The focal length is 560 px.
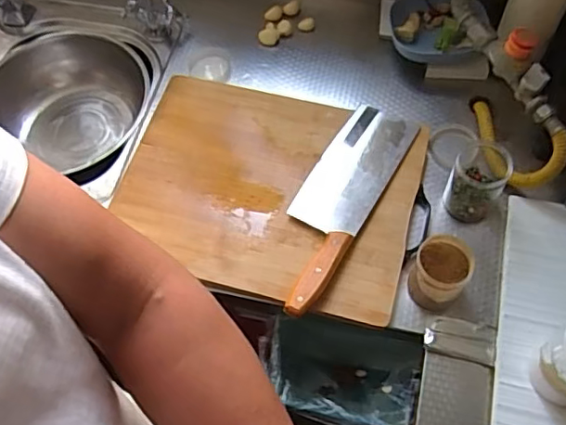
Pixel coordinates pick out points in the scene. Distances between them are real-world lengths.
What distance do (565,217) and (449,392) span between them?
27.0 cm

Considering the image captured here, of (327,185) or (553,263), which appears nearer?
(553,263)

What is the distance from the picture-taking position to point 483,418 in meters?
0.619

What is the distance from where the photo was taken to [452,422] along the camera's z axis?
24.59 inches

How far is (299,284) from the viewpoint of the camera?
680 millimetres

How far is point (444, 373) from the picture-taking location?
0.652 m

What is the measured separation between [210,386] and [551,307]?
469 millimetres

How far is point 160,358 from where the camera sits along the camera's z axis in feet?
1.162

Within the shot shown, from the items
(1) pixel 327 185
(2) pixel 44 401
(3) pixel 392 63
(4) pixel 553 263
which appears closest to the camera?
(2) pixel 44 401

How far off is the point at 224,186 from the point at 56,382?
1.598ft

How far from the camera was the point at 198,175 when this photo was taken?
0.774m

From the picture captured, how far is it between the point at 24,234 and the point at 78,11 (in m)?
0.796

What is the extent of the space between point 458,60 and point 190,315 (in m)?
0.618

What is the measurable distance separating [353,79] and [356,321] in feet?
1.315

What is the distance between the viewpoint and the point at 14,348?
269 mm

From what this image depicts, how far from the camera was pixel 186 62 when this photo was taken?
921 millimetres

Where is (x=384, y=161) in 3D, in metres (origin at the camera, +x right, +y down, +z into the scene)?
(0.138, -0.068, 0.760)

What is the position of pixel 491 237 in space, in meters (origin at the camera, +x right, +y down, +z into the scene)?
(0.271, 0.032, 0.729)

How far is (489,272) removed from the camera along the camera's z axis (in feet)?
2.310

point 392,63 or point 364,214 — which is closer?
point 364,214

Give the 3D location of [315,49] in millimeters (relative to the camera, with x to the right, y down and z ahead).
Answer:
(53, -262, 906)

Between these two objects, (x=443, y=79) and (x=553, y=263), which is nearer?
(x=553, y=263)

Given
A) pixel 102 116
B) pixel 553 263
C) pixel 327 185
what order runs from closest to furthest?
pixel 553 263
pixel 327 185
pixel 102 116
